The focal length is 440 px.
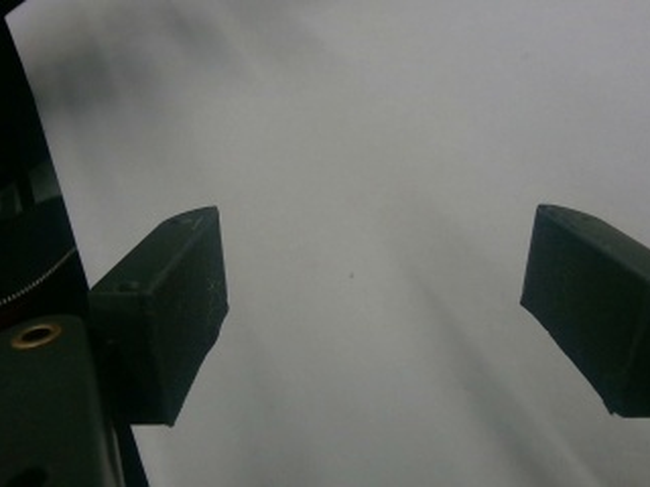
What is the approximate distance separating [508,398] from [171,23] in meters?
0.337

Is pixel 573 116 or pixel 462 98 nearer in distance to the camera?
pixel 573 116

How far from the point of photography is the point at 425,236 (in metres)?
0.183

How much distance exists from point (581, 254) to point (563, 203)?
10.0 centimetres

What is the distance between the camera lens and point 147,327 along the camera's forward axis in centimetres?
7.0

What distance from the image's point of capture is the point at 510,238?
0.171 meters

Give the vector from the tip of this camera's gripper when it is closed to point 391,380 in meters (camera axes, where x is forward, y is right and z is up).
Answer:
(0.049, 0.010, -0.044)

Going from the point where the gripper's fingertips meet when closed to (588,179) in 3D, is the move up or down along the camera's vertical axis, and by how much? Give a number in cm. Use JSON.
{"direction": "up", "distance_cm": 3.2}

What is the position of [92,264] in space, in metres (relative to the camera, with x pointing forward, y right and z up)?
(0.240, -0.123, -0.011)

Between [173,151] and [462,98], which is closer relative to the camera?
[462,98]

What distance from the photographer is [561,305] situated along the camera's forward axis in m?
0.090

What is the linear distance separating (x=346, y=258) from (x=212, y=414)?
0.084m

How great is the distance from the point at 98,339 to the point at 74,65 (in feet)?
1.178

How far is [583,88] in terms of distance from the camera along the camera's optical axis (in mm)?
191

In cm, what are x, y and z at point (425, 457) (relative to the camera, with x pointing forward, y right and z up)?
(14.6, 3.4, -7.2)

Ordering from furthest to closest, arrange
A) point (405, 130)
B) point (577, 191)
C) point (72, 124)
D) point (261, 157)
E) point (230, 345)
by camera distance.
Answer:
point (72, 124), point (261, 157), point (405, 130), point (230, 345), point (577, 191)

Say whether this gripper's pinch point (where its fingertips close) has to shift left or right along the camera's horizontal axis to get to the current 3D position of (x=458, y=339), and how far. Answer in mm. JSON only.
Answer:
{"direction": "right", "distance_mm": 35}

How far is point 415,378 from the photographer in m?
0.159

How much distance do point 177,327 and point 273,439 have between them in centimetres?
10.6

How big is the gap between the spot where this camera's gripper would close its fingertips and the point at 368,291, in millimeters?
70

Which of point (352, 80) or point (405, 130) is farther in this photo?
point (352, 80)

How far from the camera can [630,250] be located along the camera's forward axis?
0.076 meters

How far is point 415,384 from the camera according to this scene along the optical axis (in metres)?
0.158

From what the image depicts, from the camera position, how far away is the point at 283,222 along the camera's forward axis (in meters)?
0.211

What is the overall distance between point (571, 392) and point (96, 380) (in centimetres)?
14.0

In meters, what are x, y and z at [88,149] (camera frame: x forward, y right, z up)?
(0.293, -0.154, 0.062)

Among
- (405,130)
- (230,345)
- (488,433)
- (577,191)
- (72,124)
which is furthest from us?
(72,124)
